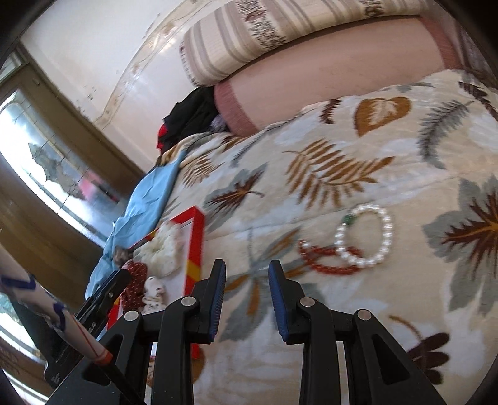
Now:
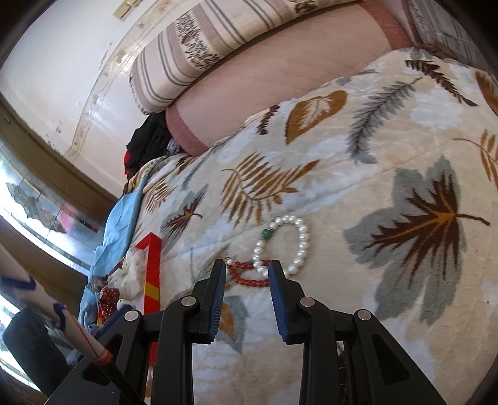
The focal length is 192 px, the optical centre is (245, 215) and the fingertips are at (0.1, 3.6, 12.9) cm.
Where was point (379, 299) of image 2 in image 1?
[453, 290]
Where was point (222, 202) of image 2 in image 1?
[288, 183]
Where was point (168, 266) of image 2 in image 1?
[215, 244]
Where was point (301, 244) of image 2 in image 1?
[387, 233]
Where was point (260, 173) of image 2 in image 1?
[333, 159]
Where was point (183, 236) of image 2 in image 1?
[237, 214]
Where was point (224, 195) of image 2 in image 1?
[290, 176]
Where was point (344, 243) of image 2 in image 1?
[423, 237]
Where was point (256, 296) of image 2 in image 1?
[335, 284]
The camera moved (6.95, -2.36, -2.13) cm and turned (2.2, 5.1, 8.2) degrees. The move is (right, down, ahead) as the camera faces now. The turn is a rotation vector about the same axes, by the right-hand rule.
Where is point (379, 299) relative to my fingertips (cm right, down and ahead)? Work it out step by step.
In image 1: (453, 290)
Lens distortion: too large to triangulate
Depth by eye ≈ 11.1 cm
Right of the camera ≈ 10.4 cm
Down from the camera ≈ 6.5 cm
From the fingertips = (right, down, depth) − fingertips = (10.4, 6.5, 11.1) − (0.1, 3.6, 12.9) = (10.3, 2.9, -1.8) cm
Between the fingers? no
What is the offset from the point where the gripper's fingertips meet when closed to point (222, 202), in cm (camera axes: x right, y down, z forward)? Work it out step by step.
In image 1: (288, 183)
Lens distortion: small
Without the rotation = (288, 183) rotated by (-2.2, -5.1, -8.2) degrees = (266, 186)
Parallax in x = 266 − 222 = 44 px
Pixels from centre = 266 − 245 = 21 px
Depth = (focal length × move right − pixels from centre × move ahead) ÷ parallax = (192 × 6.95 − 21 × (-2.13)) ÷ 44 = (1334.4 − (-44.73)) ÷ 44 = 1379.13 ÷ 44 = 31.3 cm
Right of the camera = (x − centre x) × depth ÷ focal length = (222 − 245) × 31.3 ÷ 192 = -3.7 cm
Down from the camera = (y − centre y) × depth ÷ focal length = (202 − 215) × 31.3 ÷ 192 = -2.1 cm
From the fingertips = (right, down, depth) − fingertips = (-3.7, -2.1, 31.3) − (0.1, 3.6, 12.9) = (-3.8, -5.7, 18.4) cm
Between the fingers? no
